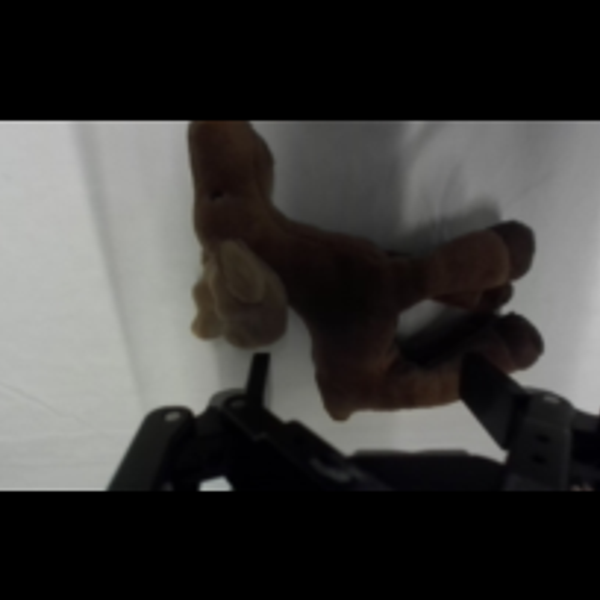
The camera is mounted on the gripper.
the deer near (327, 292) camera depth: 17.2 cm
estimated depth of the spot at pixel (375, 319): 17.6 cm
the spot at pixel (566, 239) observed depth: 21.1 cm
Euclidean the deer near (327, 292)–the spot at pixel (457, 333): 10.0 cm
